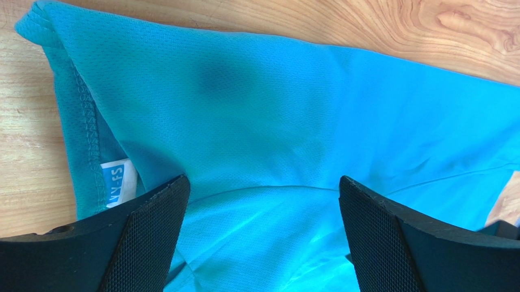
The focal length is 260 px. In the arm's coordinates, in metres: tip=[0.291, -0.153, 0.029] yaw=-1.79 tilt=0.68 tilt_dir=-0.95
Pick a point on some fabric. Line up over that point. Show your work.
Fabric: pixel (256, 121)
Going straight down, the gripper lands at: (246, 166)
Gap right in the picture: about 0.007 m
Gap up in the picture: about 0.029 m
Picture right, in the arm's axes = (cos(yaw), sin(yaw)) = (cos(-1.79), sin(-1.79)) = (-0.217, -0.976)
Picture up, in the arm's axes = (-sin(yaw), cos(yaw)) = (0.976, -0.217)
Move = gap right * picture right + gap up * picture up = 0.007 * (-0.217, -0.976) + 0.029 * (0.976, -0.217) = (0.027, -0.013) m
New position = tip + move = (0.291, -0.153) + (0.027, -0.013) = (0.318, -0.166) m
Length of the move = sqrt(0.027^2 + (-0.013)^2) = 0.030 m
Lined up already (within 0.02 m)? 0.030 >= 0.02, so no
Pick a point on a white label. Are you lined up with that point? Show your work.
White label: pixel (119, 182)
Going straight down, the gripper lands at: (246, 166)
Gap right in the picture: about -0.070 m
Gap up in the picture: about 0.008 m (measured parallel to the ground, though from here the point appears below the landing spot)
Picture right, in the arm's axes = (cos(yaw), sin(yaw)) = (cos(-1.79), sin(-1.79)) = (-0.217, -0.976)
Picture up, in the arm's axes = (-sin(yaw), cos(yaw)) = (0.976, -0.217)
Move = gap right * picture right + gap up * picture up = -0.070 * (-0.217, -0.976) + 0.008 * (0.976, -0.217) = (0.023, 0.067) m
New position = tip + move = (0.291, -0.153) + (0.023, 0.067) = (0.314, -0.086) m
Length of the move = sqrt(0.023^2 + 0.067^2) = 0.071 m
Lined up (within 0.02 m)? 0.071 >= 0.02, so no
